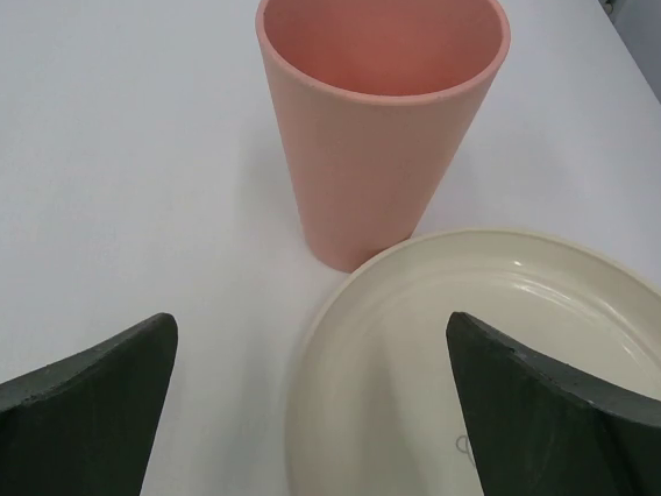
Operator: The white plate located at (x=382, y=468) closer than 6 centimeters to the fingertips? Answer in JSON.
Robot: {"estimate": false}
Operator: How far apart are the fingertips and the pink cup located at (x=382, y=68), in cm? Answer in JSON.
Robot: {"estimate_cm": 13.1}
